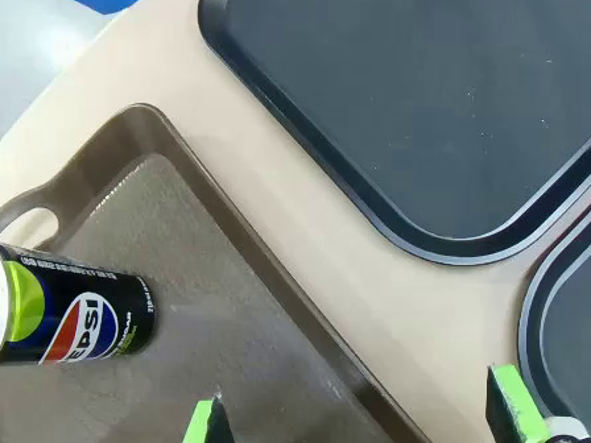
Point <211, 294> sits 25.9 cm from the camera.
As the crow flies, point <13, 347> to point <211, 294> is 12.0 cm.
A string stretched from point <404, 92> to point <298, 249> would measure 10.4 cm.
